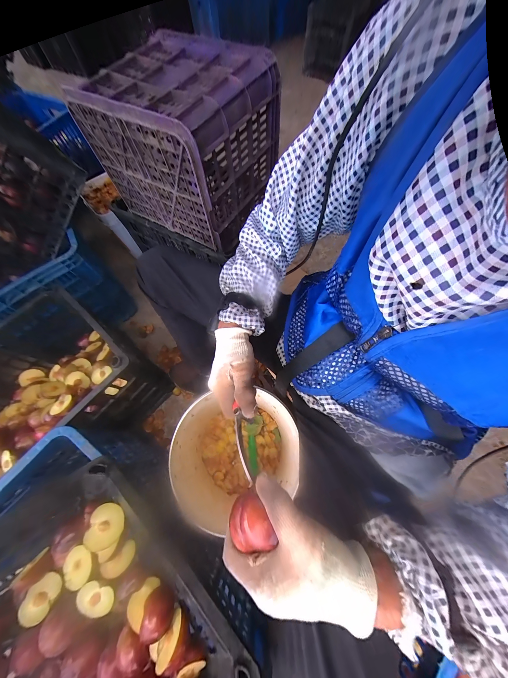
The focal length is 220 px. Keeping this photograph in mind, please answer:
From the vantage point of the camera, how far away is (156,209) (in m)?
0.608

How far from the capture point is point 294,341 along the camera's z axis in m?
0.390

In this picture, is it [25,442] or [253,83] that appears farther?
[25,442]

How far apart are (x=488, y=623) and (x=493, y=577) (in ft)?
0.099

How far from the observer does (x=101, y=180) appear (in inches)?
32.93

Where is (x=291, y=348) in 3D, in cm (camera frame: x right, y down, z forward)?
(6.7, 1.7, 38.5)

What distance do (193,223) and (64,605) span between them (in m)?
0.760

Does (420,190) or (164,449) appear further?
(164,449)

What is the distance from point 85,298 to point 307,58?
7.288 ft

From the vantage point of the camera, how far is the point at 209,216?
20.04 inches

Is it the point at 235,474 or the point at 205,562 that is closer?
the point at 205,562

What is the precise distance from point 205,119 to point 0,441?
2.722ft

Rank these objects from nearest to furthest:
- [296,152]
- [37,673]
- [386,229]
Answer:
[386,229], [296,152], [37,673]

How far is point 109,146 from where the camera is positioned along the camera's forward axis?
48.7 cm

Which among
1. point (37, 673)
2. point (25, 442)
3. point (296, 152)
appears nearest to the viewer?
point (296, 152)

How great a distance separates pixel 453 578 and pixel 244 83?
78.2 cm

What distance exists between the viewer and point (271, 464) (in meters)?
0.609

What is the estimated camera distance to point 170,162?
439mm

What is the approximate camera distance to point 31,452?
391 mm

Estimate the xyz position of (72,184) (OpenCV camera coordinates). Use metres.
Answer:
(-0.462, -0.392, 0.552)

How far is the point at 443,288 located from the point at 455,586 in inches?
9.25

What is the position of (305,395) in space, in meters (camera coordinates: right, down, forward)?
(0.081, 0.089, 0.340)

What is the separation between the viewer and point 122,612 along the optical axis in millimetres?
367
